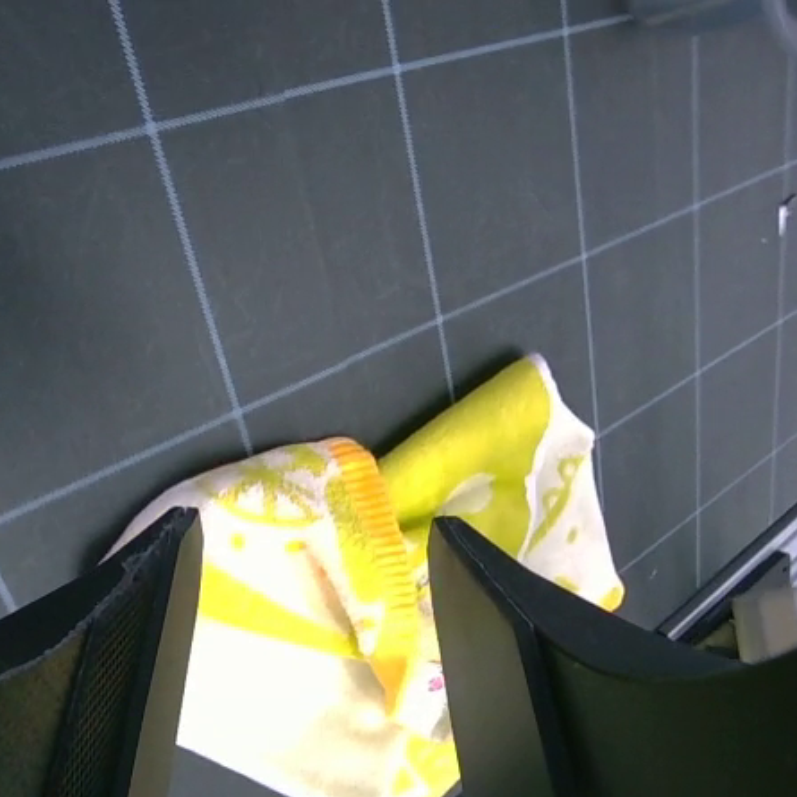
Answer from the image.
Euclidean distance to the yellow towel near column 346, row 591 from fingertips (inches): 6.1
